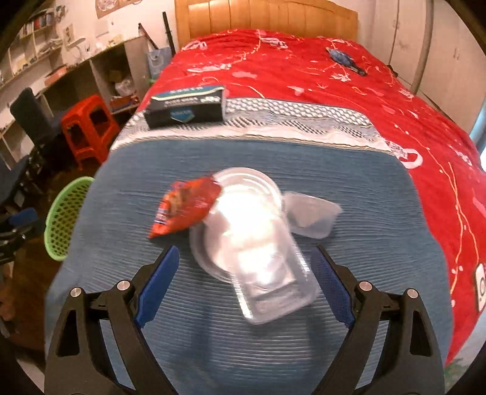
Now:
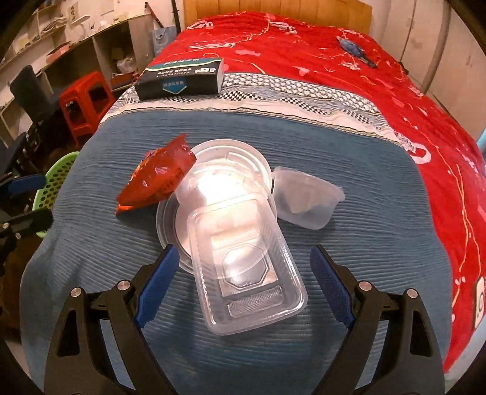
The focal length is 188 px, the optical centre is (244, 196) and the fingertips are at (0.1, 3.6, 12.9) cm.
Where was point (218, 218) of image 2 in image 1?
[241, 236]
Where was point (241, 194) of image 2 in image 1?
[258, 215]
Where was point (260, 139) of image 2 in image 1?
[267, 164]
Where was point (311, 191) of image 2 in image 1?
[314, 209]
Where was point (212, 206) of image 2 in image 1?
[235, 226]
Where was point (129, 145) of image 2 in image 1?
[147, 174]
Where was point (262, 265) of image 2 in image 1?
[281, 270]
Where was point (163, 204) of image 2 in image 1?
[194, 228]
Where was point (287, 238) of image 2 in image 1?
[299, 247]
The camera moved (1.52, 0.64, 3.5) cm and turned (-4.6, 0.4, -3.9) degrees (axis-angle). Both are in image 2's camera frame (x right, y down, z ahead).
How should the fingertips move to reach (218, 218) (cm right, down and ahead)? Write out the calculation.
Match in image 1: (241, 236)
Lens distortion: small
Without the rotation = (241, 236) rotated by (4.6, -0.4, 3.9) degrees = (238, 220)
Disparity in x = 238 - 218 = 20 px
Pixels from centre = 238 - 244 = -6 px
Depth = (focal length · move right - pixels from centre · move ahead) / disparity = (188 · 1.52 - (-6) · 3.5) / 20 = (285.76 - (-21)) / 20 = 306.76 / 20 = 15.3 cm
Right of the camera = (x - centre x) · depth / focal length = (218 - 244) · 15.3 / 188 = -2.1 cm
Down from the camera = (y - centre y) · depth / focal length = (218 - 196) · 15.3 / 188 = 1.8 cm
From the fingertips = (right, down, depth) - fingertips = (-2.1, 1.8, 15.3) - (0.1, 3.6, 12.9) = (-2.2, -1.8, 2.4) cm
Between the fingers? no
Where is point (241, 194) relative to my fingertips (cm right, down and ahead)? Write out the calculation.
Match in image 1: (258, 215)
Lens distortion: small
Without the rotation = (258, 215) rotated by (4.6, -0.4, 3.9) degrees = (256, 201)
Disparity in x = 256 - 241 = 15 px
Pixels from centre = 256 - 244 = 12 px
Depth = (focal length · move right - pixels from centre · move ahead) / disparity = (188 · 1.52 - 12 · 3.5) / 15 = (285.76 - 42) / 15 = 243.76 / 15 = 16.3 cm
Right of the camera = (x - centre x) · depth / focal length = (241 - 244) · 16.3 / 188 = -0.3 cm
Down from the camera = (y - centre y) · depth / focal length = (194 - 196) · 16.3 / 188 = -0.2 cm
From the fingertips = (right, down, depth) - fingertips = (-0.3, -0.2, 16.3) - (0.1, 3.6, 12.9) = (-0.4, -3.8, 3.4) cm
Between the fingers? no
